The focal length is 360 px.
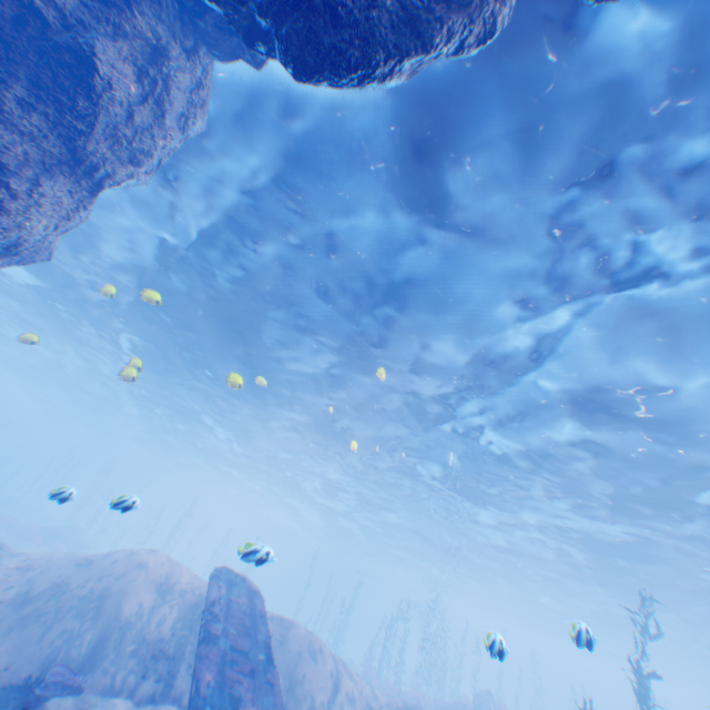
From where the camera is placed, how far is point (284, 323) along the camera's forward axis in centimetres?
1555

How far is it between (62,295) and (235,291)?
48.5 feet

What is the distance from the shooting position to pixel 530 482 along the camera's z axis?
18609 millimetres

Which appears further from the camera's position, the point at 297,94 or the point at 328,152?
the point at 328,152

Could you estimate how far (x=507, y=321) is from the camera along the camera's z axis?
1105cm

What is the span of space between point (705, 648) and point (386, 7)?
161ft

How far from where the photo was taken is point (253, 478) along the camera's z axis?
145 ft

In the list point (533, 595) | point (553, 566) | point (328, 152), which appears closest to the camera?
point (328, 152)

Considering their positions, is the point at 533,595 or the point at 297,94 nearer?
the point at 297,94

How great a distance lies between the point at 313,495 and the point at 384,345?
3028 centimetres

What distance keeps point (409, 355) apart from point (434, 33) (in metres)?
10.6

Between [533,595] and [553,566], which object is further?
[533,595]

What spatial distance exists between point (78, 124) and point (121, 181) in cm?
137

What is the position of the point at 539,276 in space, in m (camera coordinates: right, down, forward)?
(4.95, -2.09, 9.51)

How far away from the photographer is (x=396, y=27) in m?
4.32

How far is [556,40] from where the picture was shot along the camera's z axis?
19.9 ft

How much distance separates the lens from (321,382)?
18484mm

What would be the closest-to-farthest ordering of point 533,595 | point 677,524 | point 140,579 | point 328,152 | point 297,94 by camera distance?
point 297,94 → point 328,152 → point 140,579 → point 677,524 → point 533,595

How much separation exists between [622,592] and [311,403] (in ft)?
92.4

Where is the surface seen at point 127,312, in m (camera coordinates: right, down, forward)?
(-13.12, -2.46, 20.44)

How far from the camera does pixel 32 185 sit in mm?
6445

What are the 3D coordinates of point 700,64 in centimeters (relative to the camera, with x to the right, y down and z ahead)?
(554, -465, 569)

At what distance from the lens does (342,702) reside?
10.6 metres
